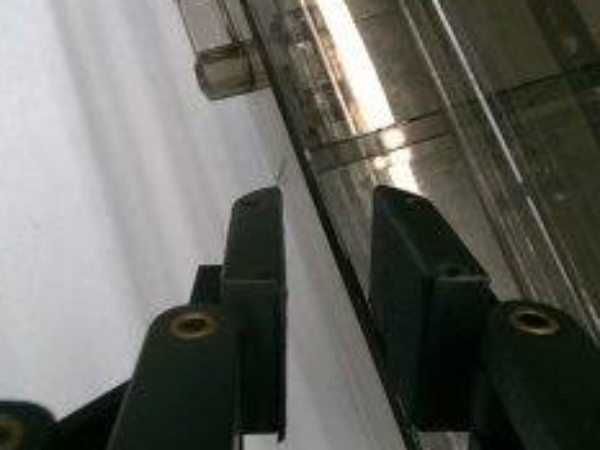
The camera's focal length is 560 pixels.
### Find the depth of point (86, 104). A rough figure will do.
0.20 metres

### From where the camera sits, does point (91, 194) lie nearer than point (269, 379)?
No

### Is the camera more than 0.09 metres away from point (191, 235)?
Yes

### Work out whether point (3, 155) or point (75, 433) is the more distant one.
Point (3, 155)

### Please determine how far apart point (3, 155) and point (258, 394) are. A rough figure will do.
0.16 metres

### I want to know how far point (86, 104) is from point (269, 379). A rough figure will do.
0.16 metres

### At what distance from the camera does point (258, 394) appear? A rough figure will do.
0.08 metres

